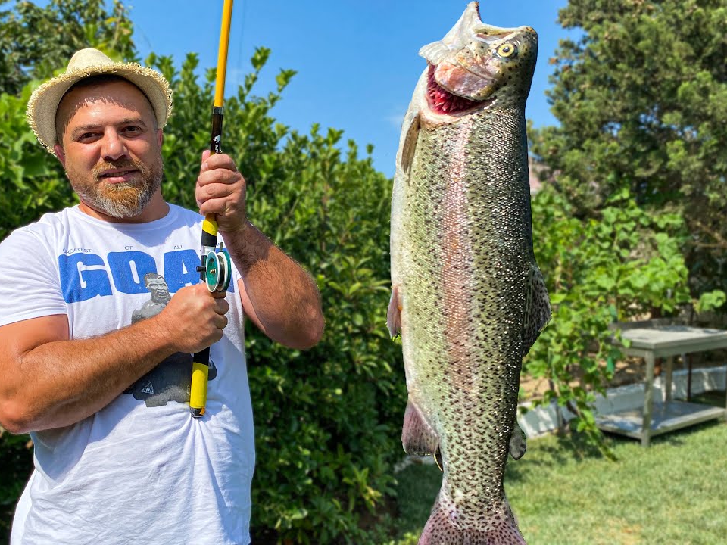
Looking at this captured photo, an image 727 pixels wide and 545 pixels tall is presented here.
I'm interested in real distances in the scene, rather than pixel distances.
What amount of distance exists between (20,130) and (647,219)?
28.0 feet

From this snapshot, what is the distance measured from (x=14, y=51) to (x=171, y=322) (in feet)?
33.7

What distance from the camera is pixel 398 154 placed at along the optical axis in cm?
174

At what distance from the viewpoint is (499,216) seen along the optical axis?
162cm

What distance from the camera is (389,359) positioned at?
5372 millimetres

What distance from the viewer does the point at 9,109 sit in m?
3.67

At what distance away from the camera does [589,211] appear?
36.2 feet

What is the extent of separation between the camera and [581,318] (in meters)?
7.55

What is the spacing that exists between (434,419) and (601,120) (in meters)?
9.95

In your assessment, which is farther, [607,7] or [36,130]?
[607,7]

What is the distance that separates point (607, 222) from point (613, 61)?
2.61 metres

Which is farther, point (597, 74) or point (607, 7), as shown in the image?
point (607, 7)

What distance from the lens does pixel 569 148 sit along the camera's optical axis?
1119 centimetres

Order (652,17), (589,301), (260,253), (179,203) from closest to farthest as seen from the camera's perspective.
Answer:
(260,253) < (179,203) < (589,301) < (652,17)

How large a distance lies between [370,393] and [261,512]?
48.0 inches

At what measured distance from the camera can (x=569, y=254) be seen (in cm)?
820

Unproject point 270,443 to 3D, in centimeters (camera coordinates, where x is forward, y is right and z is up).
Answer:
(440, -63, -117)

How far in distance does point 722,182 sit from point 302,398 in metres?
7.45

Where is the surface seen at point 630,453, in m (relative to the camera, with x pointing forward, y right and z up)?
(8.17, 3.23, -2.20)

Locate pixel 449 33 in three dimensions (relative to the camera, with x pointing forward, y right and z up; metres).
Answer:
(1.82, 0.24, 0.66)

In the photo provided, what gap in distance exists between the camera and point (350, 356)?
4771 mm

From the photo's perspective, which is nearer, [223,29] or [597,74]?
[223,29]

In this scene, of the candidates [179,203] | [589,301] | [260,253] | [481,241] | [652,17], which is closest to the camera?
[481,241]
